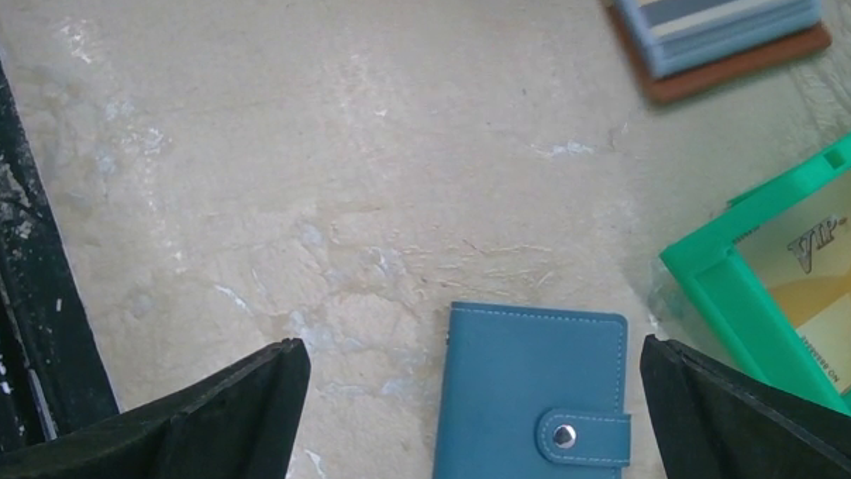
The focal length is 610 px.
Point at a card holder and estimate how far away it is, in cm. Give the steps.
Pixel: (531, 443)
Edges: (438, 424), (629, 439)
Span in pixels = √((629 − 438)² + (439 − 424)²) = 192 px
Physical span ≈ 8.0 cm
Distance from the camera = focal length × physical span / span in pixels = 610 × 8.0 / 192 = 25.4 cm
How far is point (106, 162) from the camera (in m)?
0.283
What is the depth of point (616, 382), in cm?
26.0
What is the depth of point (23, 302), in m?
0.269
